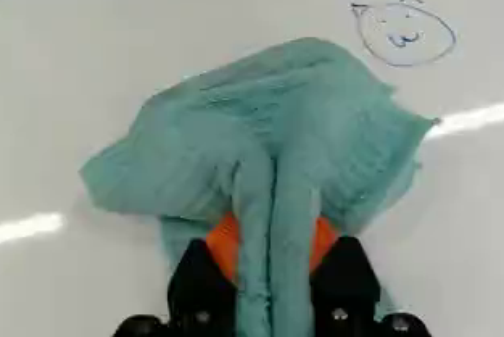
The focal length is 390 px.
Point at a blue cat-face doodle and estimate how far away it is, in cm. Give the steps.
Location: (404, 34)
Edge pixels: (362, 40), (445, 22)
Size in pixels = √((445 − 362)² + (40 − 22)²) = 85 px
Physical size ≈ 6.0 cm
Depth = focal length × physical size / size in pixels = 390 × 6.0 / 85 = 27.5 cm
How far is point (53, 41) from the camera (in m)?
0.260
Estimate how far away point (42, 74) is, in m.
0.250
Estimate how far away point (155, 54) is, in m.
0.256
